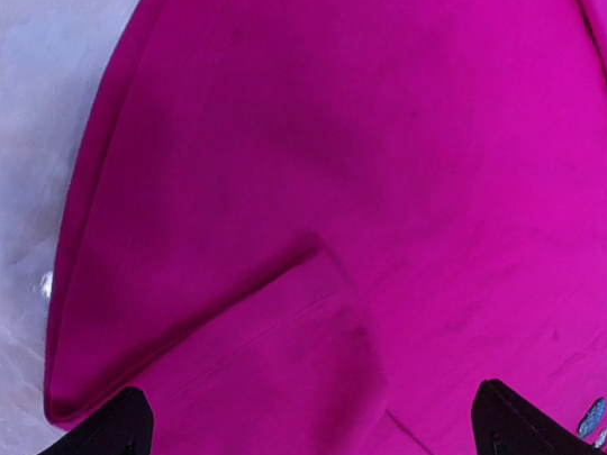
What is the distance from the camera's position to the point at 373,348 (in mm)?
149

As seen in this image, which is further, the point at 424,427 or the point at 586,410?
the point at 586,410

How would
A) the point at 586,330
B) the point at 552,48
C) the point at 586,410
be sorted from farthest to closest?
the point at 586,410
the point at 586,330
the point at 552,48

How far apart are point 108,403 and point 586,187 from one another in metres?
0.233

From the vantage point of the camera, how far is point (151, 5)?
0.093m

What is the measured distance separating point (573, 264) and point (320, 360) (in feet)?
0.518

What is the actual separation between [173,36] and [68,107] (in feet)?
0.120

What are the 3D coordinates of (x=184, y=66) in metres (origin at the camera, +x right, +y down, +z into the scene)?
(-0.034, -0.045, 0.101)

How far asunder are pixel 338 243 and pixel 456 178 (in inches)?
2.11

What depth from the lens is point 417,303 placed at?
150mm

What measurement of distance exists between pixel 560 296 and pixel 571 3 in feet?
0.524

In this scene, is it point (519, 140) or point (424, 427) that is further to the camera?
point (424, 427)

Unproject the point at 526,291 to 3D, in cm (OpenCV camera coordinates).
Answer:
(11.3, 3.4, 17.6)

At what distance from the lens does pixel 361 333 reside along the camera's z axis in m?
0.144

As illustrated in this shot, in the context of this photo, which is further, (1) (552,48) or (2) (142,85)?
(1) (552,48)

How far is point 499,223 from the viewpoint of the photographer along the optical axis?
6.15 inches

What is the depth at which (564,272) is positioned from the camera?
0.186 metres

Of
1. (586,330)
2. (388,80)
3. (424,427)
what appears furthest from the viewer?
(586,330)

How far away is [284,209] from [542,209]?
128mm

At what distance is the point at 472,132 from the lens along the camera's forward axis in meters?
0.139

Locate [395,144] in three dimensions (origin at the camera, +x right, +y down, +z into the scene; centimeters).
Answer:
(3.1, -2.8, 12.9)

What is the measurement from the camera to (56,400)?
4.37 inches

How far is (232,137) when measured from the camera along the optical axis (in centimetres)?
11.1
